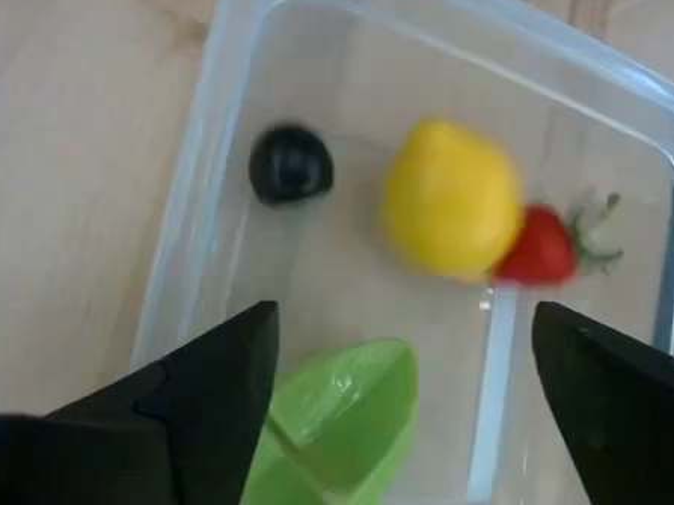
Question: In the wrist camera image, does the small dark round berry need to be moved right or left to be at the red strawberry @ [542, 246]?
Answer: Right.

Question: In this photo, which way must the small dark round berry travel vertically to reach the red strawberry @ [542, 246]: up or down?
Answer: Down.

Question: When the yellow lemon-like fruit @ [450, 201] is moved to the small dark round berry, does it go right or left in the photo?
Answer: Left.

